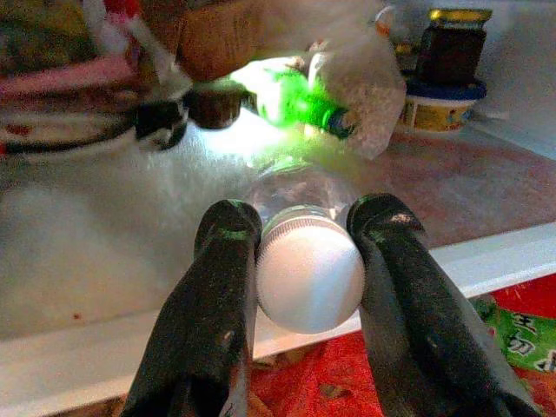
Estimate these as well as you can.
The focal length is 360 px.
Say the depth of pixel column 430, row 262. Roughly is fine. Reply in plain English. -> 7 cm, roughly.
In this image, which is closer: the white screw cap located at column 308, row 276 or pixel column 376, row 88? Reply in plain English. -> That would be the white screw cap located at column 308, row 276.
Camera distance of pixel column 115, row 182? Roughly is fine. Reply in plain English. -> I'd estimate 28 cm.
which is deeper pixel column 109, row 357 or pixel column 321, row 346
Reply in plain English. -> Pixel column 321, row 346 is the farther one.
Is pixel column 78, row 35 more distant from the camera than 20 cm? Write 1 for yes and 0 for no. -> 1
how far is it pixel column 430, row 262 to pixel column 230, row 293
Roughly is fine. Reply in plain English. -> Best guess: 4 cm.
